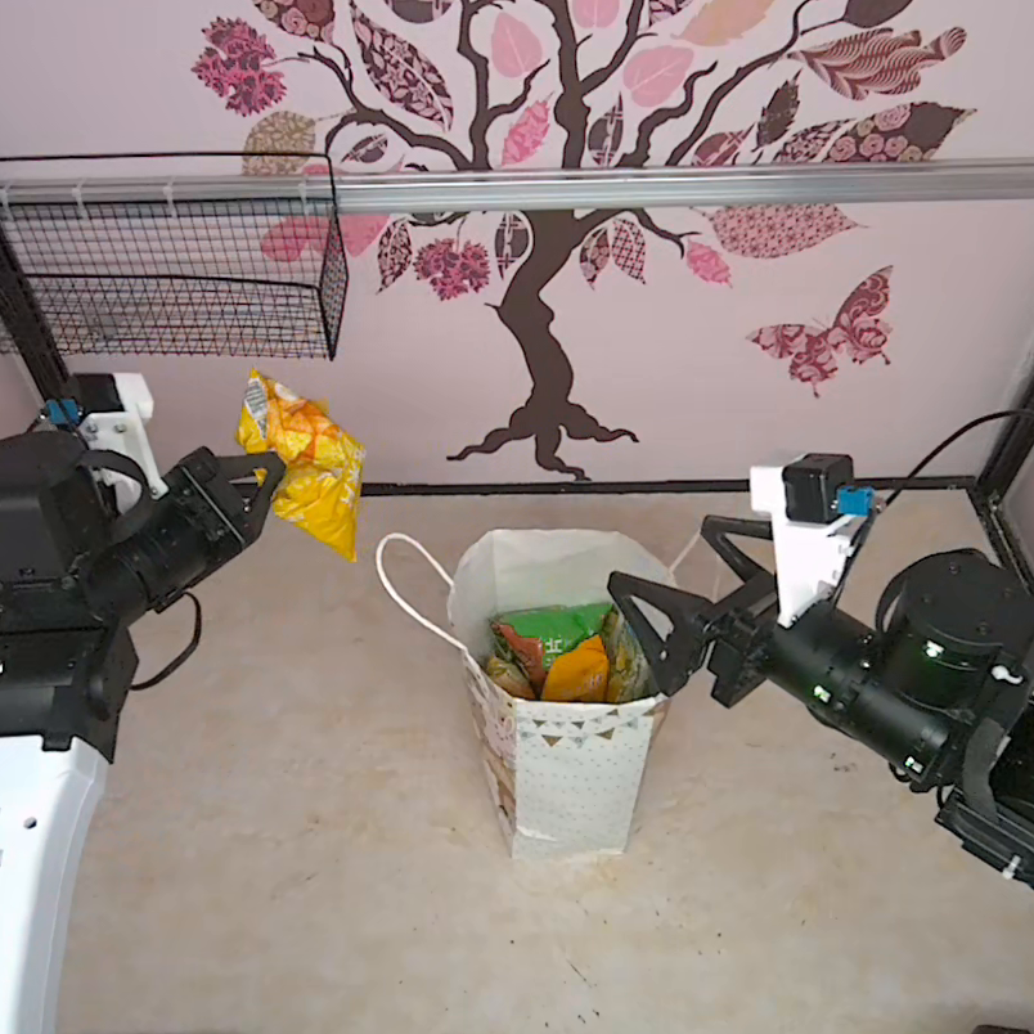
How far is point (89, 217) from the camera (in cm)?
93.5
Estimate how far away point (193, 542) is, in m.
0.587
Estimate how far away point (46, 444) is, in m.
0.506
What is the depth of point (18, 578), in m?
0.490
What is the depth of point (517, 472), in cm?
127.1
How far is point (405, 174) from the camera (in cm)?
95.2
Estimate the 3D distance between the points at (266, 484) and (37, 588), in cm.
19.7
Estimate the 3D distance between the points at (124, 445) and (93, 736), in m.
0.208
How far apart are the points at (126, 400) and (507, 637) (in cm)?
41.7
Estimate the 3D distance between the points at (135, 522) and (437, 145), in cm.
55.6
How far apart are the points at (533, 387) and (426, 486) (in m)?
0.212
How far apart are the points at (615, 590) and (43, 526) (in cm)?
31.8
